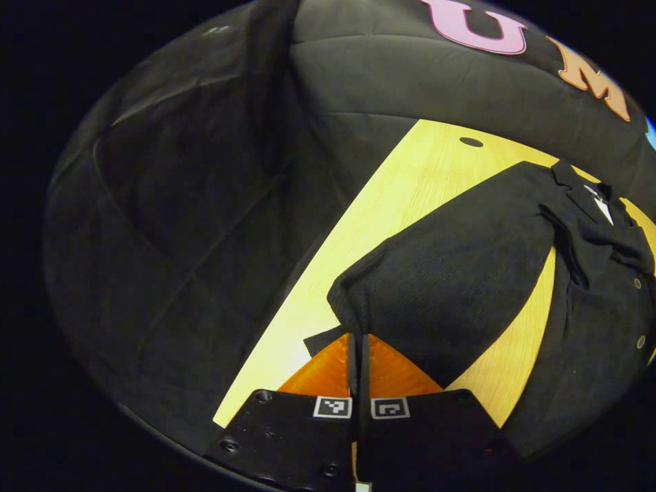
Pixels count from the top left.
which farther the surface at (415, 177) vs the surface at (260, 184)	the surface at (260, 184)
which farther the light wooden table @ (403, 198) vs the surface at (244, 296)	the surface at (244, 296)
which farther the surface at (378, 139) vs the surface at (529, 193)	the surface at (378, 139)
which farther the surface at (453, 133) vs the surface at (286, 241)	the surface at (286, 241)
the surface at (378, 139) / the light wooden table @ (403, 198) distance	47.3 cm
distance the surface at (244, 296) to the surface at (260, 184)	33.4 cm
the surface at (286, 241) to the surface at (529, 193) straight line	63.2 cm
